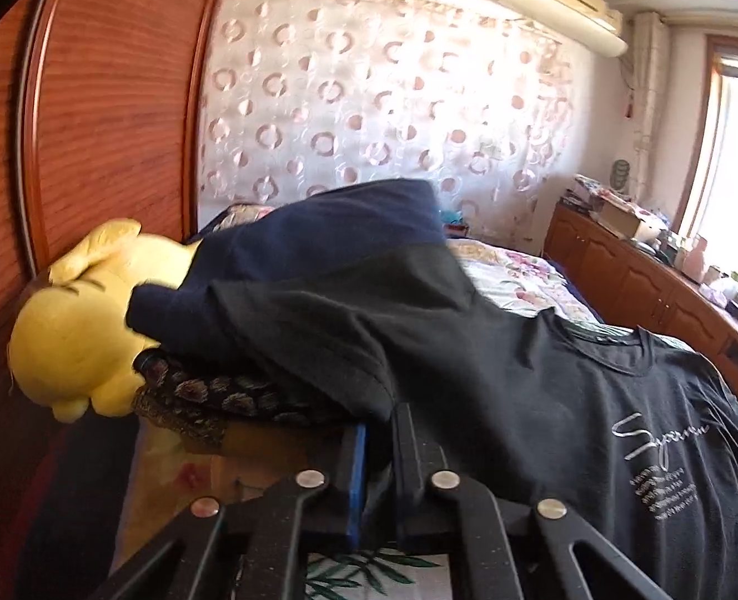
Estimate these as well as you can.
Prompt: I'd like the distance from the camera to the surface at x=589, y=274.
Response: 170.4 centimeters

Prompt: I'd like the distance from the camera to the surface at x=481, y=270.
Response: 122.9 centimeters

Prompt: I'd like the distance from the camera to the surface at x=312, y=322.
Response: 14.2 centimeters

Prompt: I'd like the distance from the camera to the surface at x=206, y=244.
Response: 20.3 centimeters

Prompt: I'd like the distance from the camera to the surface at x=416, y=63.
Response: 158.4 centimeters

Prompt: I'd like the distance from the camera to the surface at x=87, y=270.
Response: 41.4 centimeters

